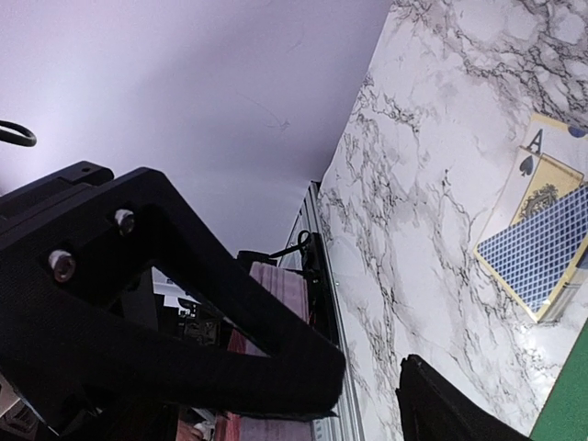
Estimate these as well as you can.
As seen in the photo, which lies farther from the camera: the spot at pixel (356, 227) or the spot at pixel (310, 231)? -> Of the pair the spot at pixel (356, 227) and the spot at pixel (310, 231), the one farther out is the spot at pixel (310, 231).
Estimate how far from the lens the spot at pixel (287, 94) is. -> The range from the camera to the spot at pixel (287, 94) is 473 mm.
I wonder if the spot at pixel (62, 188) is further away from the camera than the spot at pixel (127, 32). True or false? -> False.
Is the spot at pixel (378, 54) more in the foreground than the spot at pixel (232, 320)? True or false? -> False.
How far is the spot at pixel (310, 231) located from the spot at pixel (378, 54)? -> Between the spot at pixel (310, 231) and the spot at pixel (378, 54), the distance is 309 mm.
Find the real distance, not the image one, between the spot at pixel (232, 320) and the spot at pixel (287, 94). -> Going straight from the spot at pixel (232, 320) to the spot at pixel (287, 94) covers 458 mm.
